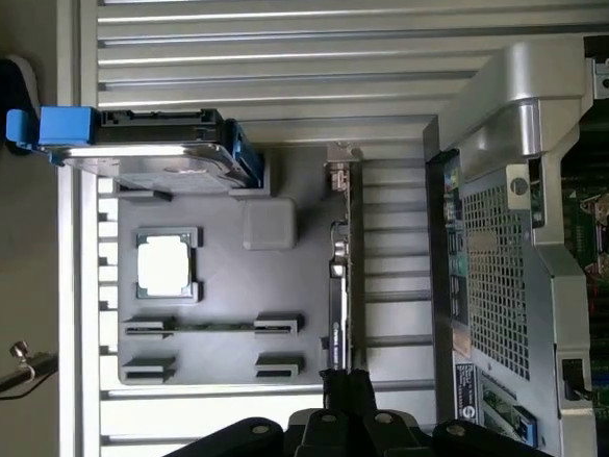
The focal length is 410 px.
camera range to the spot at x=117, y=249:
36.6 cm
camera-to-spot at x=105, y=198 distance:
37.7 cm
the spot at x=295, y=75 depth value:
37.7 cm
further back: the spot at x=282, y=296 or the spot at x=516, y=275:
the spot at x=282, y=296
the spot at x=73, y=395 depth estimate:
36.6 cm
